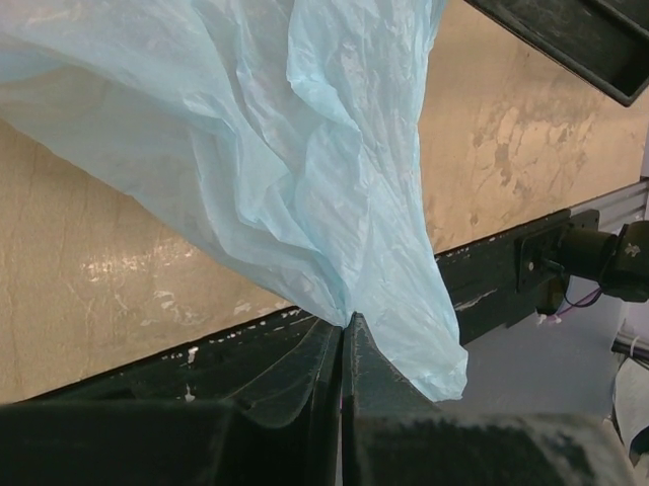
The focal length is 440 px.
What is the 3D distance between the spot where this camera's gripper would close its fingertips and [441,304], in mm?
39

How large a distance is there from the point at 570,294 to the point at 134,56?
2.031ft

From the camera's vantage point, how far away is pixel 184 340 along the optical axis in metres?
0.29

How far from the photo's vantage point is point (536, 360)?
1.889ft

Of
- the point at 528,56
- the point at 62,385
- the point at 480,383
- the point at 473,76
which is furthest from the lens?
the point at 480,383

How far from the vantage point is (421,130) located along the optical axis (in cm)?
36.8

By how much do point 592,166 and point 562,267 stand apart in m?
0.16

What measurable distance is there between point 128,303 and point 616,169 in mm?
665

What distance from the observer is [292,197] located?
0.14m

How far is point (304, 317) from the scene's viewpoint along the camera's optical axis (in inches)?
13.32

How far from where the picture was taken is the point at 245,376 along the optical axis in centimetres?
31.9

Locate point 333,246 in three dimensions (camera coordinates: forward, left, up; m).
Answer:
(0.141, -0.003, -0.001)

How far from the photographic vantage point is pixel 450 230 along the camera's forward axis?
1.379ft

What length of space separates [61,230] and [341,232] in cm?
17.2

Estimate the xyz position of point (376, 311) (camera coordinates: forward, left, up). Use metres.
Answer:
(0.147, -0.018, -0.023)

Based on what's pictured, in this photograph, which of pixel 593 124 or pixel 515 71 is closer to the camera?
pixel 515 71

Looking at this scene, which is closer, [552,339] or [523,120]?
[523,120]

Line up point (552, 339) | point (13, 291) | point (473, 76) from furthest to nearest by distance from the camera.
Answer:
point (552, 339) > point (473, 76) > point (13, 291)

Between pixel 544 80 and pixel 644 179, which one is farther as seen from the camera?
pixel 644 179

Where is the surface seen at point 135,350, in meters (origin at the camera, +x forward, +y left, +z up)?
(0.275, 0.114, -0.066)

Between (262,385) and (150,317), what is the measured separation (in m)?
0.21

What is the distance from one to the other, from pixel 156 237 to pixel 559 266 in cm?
46.5

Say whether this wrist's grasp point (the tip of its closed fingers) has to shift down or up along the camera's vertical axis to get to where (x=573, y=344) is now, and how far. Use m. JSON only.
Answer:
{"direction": "down", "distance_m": 0.133}

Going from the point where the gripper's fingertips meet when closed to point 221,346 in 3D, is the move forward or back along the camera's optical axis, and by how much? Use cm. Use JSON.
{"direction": "forward", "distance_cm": 15.5}

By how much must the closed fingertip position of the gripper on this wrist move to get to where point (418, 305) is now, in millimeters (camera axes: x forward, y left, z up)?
(8, -27, 3)

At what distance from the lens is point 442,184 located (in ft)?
1.31

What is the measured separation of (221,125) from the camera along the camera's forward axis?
14.6 centimetres
